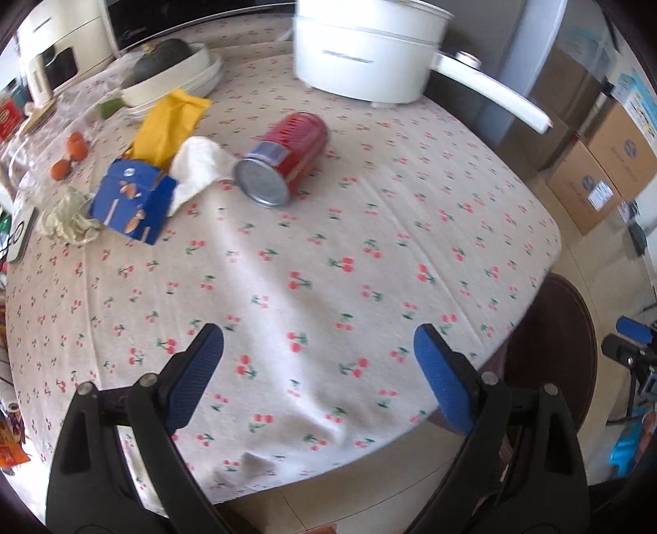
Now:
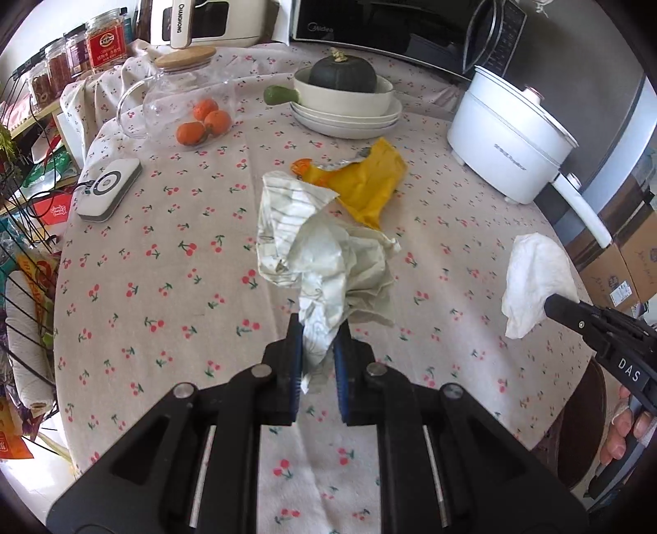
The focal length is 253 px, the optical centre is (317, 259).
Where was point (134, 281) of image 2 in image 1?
[33, 295]
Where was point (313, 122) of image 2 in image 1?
[137, 116]
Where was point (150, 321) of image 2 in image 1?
[40, 318]
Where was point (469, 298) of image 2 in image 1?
[244, 232]
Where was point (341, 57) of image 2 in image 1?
[150, 49]
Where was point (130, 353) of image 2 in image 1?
[35, 343]
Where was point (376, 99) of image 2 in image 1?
[176, 71]
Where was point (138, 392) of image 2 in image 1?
[39, 367]
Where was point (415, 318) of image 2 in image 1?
[184, 270]
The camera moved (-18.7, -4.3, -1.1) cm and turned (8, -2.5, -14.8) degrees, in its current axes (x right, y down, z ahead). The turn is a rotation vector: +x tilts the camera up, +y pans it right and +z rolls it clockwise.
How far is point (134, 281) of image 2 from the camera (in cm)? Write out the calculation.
Same point in image 1: (33, 295)
Lens distortion: too large to triangulate
Depth ≈ 17.5 cm
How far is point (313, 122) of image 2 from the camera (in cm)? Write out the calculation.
Same point in image 1: (137, 116)
Lens distortion: too large to triangulate
Depth ≈ 30.3 cm
